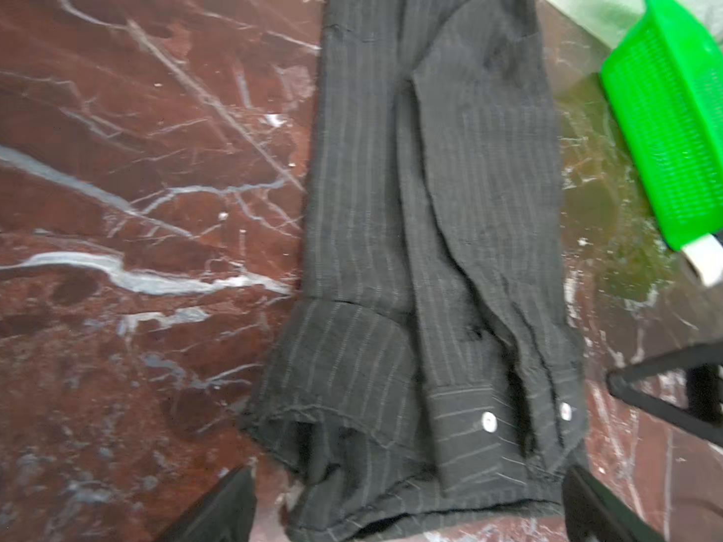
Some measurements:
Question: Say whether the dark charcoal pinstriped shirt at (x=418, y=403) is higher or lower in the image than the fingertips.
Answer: Higher.

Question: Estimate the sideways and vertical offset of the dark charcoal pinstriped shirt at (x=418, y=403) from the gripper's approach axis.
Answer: Right by 8 mm, then down by 59 mm.

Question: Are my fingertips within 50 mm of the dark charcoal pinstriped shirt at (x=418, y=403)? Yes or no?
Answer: No.

